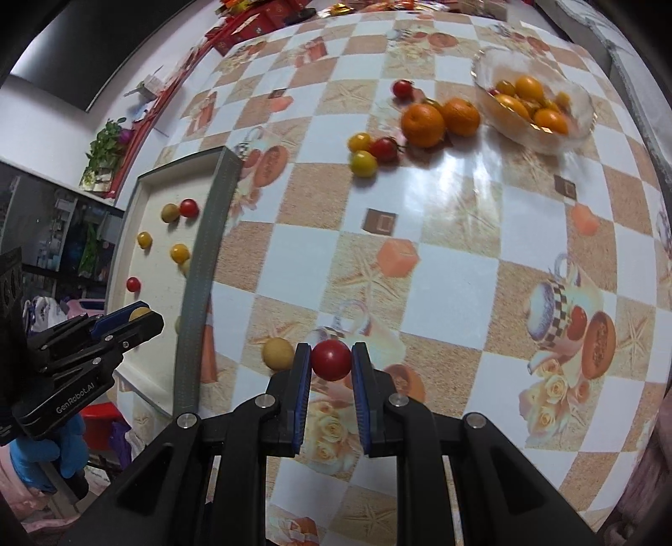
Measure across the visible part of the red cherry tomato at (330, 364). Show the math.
Real span ≈ 2.0 cm
Opposite edges: (330, 339), (330, 381)
Span in the image = 381 - 339 = 42 px
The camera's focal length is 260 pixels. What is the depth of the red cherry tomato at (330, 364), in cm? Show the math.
Depth = focal length · real span / span in the image = 260 · 2.0 / 42 = 12.4 cm
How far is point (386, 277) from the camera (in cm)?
18.5
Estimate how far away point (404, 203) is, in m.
0.189
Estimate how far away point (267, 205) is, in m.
0.235
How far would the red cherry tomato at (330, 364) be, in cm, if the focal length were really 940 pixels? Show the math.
Depth = focal length · real span / span in the image = 940 · 2.0 / 42 = 44.8 cm
